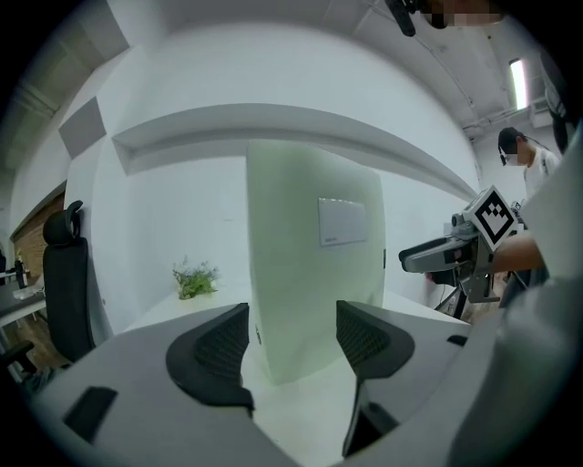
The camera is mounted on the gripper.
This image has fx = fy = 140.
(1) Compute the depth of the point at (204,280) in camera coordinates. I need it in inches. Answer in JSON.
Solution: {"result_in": 18.1}
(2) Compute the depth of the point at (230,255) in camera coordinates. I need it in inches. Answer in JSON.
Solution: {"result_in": 21.8}
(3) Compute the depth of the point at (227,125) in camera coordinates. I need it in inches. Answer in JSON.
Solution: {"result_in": 19.8}
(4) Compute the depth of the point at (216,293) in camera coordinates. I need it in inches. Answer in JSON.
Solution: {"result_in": 19.0}
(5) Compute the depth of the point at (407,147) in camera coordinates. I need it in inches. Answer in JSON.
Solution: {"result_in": 25.4}
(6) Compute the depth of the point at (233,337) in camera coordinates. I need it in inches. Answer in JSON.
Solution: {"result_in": 2.6}
